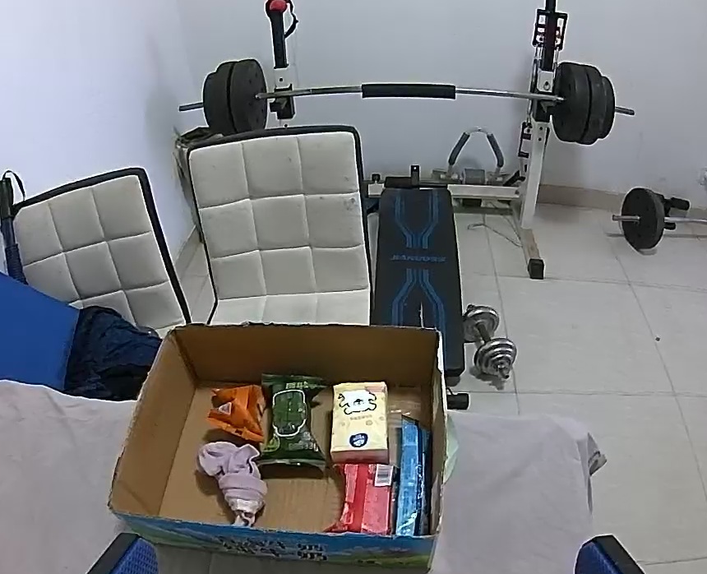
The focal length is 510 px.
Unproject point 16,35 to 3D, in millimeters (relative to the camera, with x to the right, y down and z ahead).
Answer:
(-850, -708, 986)

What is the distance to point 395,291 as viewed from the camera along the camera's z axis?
5.518ft

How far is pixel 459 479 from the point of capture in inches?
21.69

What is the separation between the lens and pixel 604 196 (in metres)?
2.293

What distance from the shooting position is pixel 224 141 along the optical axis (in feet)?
3.600

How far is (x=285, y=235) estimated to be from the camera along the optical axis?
1207mm

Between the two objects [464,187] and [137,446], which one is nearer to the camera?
[137,446]

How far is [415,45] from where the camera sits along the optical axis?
1944 mm

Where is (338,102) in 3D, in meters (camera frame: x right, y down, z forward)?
(-0.066, -0.797, 2.079)

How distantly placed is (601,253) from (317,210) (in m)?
1.485

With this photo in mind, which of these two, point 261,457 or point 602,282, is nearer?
point 261,457

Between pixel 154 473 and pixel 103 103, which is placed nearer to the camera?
pixel 154 473

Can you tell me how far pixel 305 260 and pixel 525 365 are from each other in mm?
841

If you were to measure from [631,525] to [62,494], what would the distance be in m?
1.370

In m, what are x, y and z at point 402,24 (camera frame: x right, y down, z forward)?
(0.190, -1.095, 1.886)

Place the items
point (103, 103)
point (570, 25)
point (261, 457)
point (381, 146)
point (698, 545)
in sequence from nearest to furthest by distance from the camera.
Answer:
point (261, 457), point (698, 545), point (103, 103), point (570, 25), point (381, 146)

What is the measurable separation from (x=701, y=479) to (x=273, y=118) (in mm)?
2027

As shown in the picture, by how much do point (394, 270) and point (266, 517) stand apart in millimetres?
1280

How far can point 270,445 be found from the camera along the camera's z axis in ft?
1.831

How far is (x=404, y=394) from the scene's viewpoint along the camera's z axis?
2.098 feet

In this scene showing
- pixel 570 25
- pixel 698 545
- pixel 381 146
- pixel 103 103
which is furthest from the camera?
pixel 381 146

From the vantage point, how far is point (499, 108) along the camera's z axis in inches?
80.06

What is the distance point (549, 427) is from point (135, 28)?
184.1 cm
